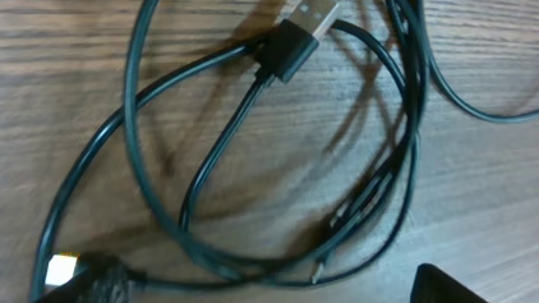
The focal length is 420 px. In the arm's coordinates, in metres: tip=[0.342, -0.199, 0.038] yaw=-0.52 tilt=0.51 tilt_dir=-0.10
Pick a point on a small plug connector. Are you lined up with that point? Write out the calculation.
Small plug connector: at (293, 42)
Spot straight below the gripper: (202, 199)
Offset right in the picture ≈ 0.026 m
Offset up in the picture ≈ 0.052 m
Picture right, in the arm's axes = (cos(yaw), sin(yaw)) = (cos(-0.52), sin(-0.52)) = (0.868, -0.497)
Picture up, in the arm's axes = (-sin(yaw), cos(yaw)) = (0.497, 0.868)
Move = offset right · picture right + offset up · picture up = 0.026 · (0.868, -0.497) + 0.052 · (0.497, 0.868) = (0.048, 0.032) m
New position = tip + move = (0.342, -0.199) + (0.048, 0.032) = (0.390, -0.167) m
Distance to move = √(0.048² + 0.032²) = 0.058 m
Lined up (within 0.02 m)? 0.058 ≥ 0.02, so no
